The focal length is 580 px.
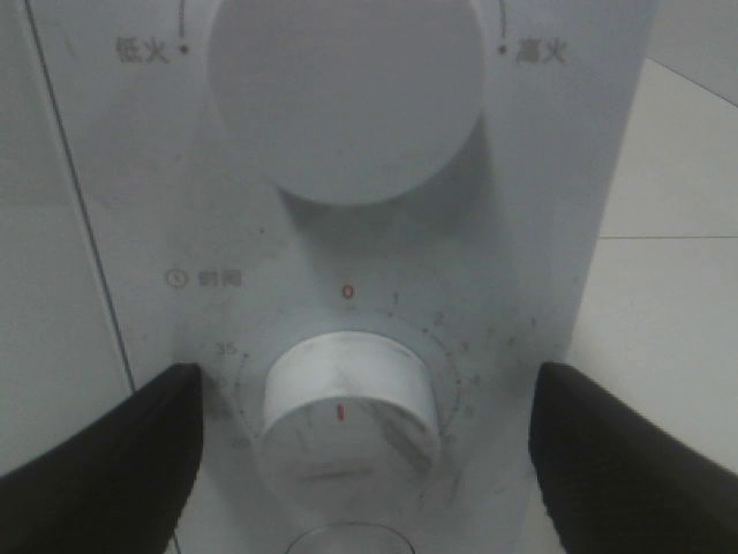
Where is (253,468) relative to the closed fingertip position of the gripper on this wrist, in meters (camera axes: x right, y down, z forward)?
(-0.028, 0.019, 0.017)

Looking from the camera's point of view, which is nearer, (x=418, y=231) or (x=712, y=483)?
(x=712, y=483)

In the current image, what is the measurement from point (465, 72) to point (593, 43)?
0.03 metres

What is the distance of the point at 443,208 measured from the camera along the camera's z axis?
103 millimetres

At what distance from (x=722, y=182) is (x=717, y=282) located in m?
0.16

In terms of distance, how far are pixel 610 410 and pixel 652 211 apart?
39.2 centimetres

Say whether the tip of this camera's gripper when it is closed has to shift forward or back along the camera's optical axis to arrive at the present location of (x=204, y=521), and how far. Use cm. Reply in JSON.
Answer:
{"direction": "forward", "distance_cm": 2.8}

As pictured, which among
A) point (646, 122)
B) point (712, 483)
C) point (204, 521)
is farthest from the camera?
point (646, 122)

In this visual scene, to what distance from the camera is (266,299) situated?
112mm

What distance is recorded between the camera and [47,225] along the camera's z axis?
103 mm

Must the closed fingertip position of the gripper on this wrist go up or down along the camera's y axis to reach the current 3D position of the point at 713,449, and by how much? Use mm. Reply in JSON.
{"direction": "down", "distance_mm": 53}

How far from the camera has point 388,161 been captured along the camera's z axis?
3.16 inches

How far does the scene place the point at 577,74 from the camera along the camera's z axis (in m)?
0.09

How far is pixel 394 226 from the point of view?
0.342 feet

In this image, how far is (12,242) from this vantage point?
105 millimetres

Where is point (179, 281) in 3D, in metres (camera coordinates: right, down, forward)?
(-0.036, 0.005, 0.110)

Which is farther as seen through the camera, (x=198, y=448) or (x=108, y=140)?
(x=198, y=448)

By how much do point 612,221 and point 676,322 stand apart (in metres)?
0.12

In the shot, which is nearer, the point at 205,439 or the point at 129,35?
the point at 129,35

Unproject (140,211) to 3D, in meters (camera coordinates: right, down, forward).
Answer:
(-0.040, -0.008, 0.102)

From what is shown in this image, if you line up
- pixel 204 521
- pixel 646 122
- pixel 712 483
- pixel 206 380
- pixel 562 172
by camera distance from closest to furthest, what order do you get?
pixel 712 483
pixel 562 172
pixel 206 380
pixel 204 521
pixel 646 122

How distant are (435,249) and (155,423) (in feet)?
0.18

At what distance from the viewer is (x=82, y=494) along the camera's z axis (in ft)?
0.23

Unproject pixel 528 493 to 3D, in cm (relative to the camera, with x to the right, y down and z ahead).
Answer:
(4.0, 6.0, 14.7)

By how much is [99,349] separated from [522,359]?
0.09 metres

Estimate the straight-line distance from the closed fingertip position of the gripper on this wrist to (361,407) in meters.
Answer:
0.01

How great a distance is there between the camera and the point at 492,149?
97 mm
